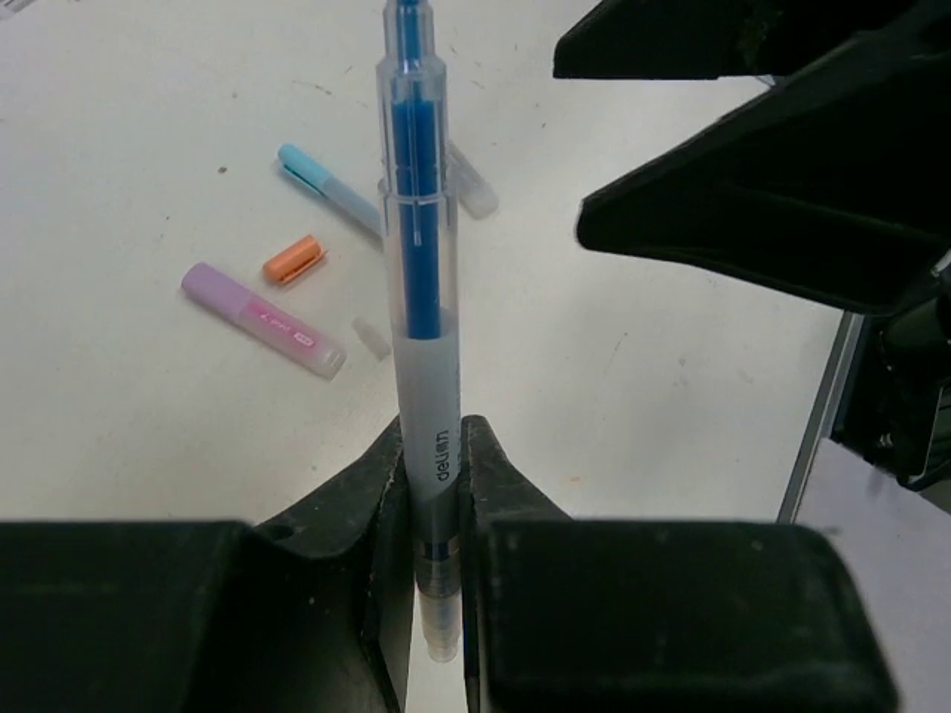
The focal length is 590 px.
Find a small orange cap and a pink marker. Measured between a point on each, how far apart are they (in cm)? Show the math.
Small orange cap: pixel (305, 253), depth: about 40.5 cm
Pink marker: pixel (205, 285), depth: about 38.7 cm
Difference across the image: about 6.7 cm
Depth difference = 40.5 - 38.7 = 1.8 cm
Straight-line distance = sqrt(difference across the image^2 + depth difference^2) = sqrt(6.7^2 + 1.8^2) = 6.9 cm
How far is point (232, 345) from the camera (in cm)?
39.1
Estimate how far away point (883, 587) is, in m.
0.404
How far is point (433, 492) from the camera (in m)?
0.105
